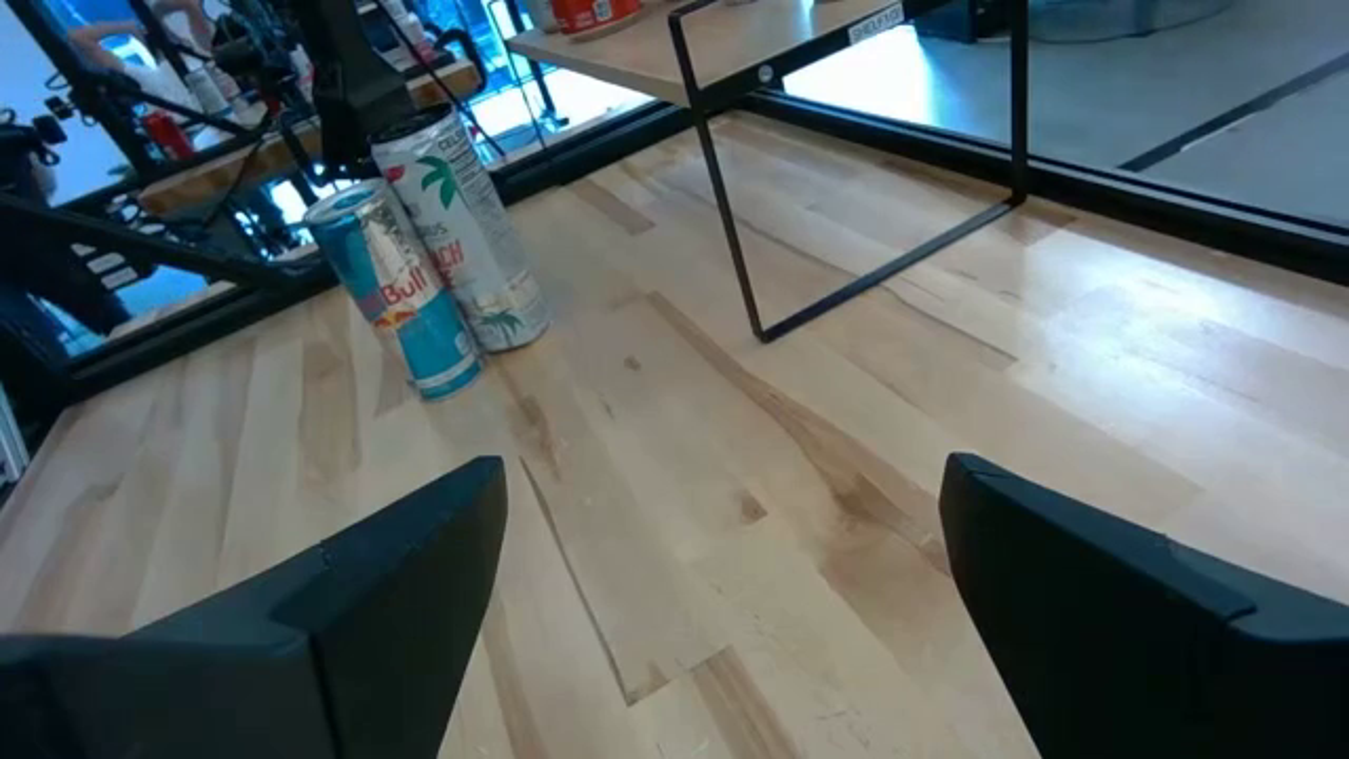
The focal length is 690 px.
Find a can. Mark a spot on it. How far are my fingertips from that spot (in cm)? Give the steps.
Where the fingertips would meet: at (734, 497), depth ≈ 10.9 cm
Can: at (359, 222), depth ≈ 39.2 cm
Forward = object depth - fingertip depth = 39.2 - 10.9 = 28.3 cm
Right of the fingertips ≈ -18.8 cm
Down from the fingertips ≈ -11.0 cm
Total distance = √(forward² + right² + down²) = √(28.3² + (-18.8)² + (-11.0)²) = 35.7 cm
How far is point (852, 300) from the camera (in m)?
0.41
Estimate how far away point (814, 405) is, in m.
0.34
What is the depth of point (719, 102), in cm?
31.7
